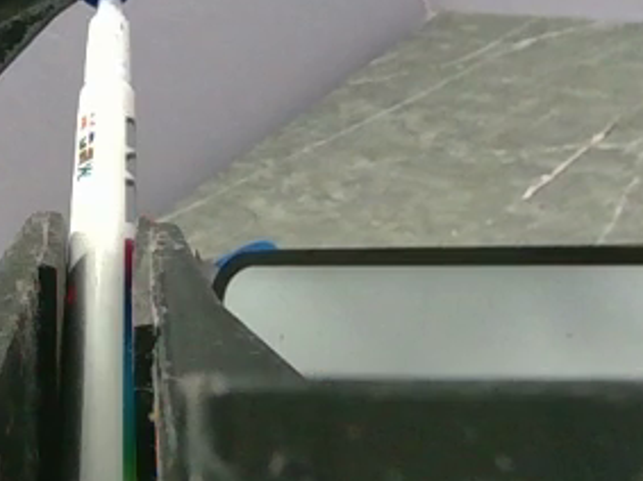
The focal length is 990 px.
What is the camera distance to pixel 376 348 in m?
0.316

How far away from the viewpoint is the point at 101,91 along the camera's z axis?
0.166m

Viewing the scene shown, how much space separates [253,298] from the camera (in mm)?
341

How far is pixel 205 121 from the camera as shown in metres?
0.855

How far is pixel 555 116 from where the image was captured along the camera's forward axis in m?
0.729

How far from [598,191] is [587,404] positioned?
624mm

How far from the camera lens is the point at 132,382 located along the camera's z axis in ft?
0.397

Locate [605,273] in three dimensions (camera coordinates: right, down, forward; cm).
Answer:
(7.2, 0.8, 27.6)

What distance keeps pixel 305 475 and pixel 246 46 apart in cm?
85.3

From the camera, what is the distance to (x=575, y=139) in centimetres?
70.0

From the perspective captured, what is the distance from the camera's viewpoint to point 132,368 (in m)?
0.123

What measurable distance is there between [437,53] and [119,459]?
0.807 metres

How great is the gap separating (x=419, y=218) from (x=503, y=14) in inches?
11.86

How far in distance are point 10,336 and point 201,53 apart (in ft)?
2.507

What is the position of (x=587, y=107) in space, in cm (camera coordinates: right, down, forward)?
(18.2, -9.5, 72.6)

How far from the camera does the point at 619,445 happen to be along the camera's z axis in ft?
0.123

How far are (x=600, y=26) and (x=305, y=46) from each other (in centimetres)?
25.1

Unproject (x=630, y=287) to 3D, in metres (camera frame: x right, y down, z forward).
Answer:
(0.077, 0.011, 0.273)
